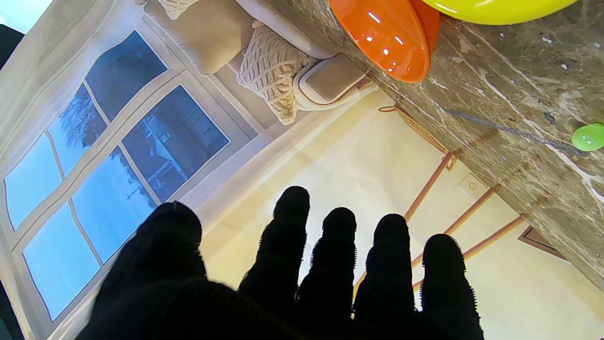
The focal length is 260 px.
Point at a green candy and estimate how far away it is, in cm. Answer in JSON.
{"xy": [588, 136], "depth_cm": 18.2}
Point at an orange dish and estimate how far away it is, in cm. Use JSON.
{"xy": [392, 38], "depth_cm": 26.4}
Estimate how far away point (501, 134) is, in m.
0.297
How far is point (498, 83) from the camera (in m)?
0.237
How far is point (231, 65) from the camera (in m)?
0.625
